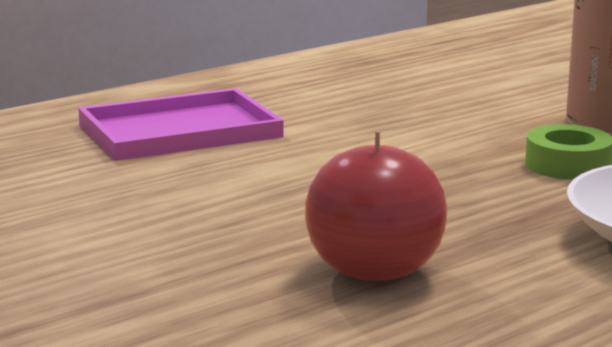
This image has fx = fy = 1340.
Is point (90, 109) more in the foreground than point (398, 152)? Answer in JSON.
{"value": false}
Is point (110, 216) more in the foreground than the tray at (179, 123)? Answer in JSON.
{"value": true}
Is point (80, 15) more in the foreground than point (586, 105)? Answer in JSON.
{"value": false}
Would you say point (575, 127) sits under 500 millimetres away from the camera? Answer in JSON.
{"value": false}
